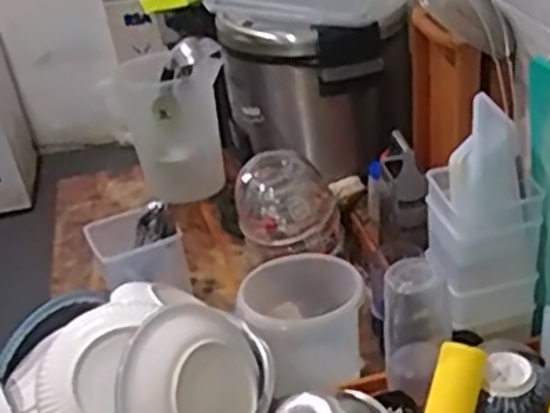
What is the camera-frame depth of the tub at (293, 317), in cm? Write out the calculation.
Opposite edges: (296, 254), (296, 393)
Actual size across the line of sight ~ 20.3 cm
Apparent size = 393 - 254 = 139 px
Focal length ~ 810 px
Depth = focal length * actual size / apparent size = 810 * 20.3 / 139 = 118.3 cm
